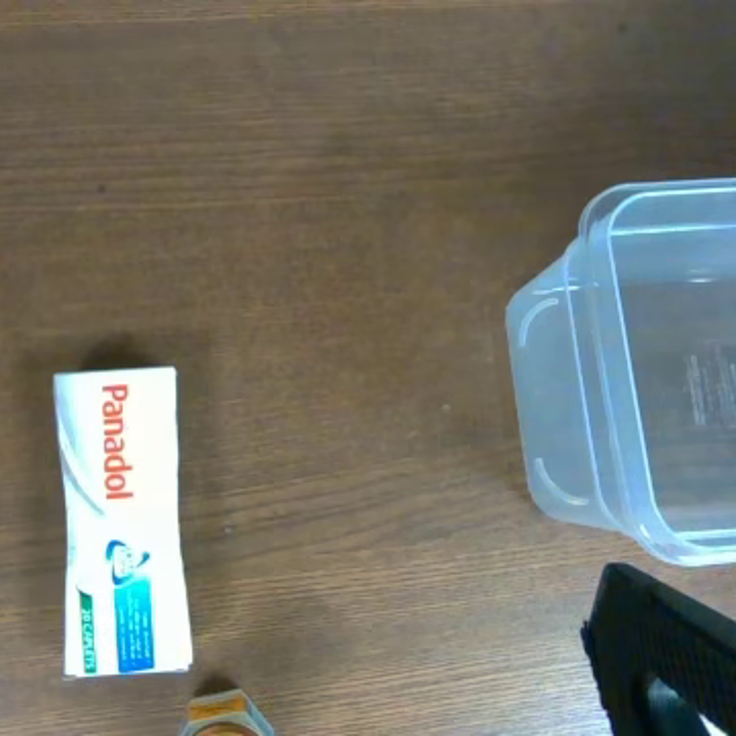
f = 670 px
Measured from the fingertips, the container at column 716, row 328 is 33.3 centimeters away.
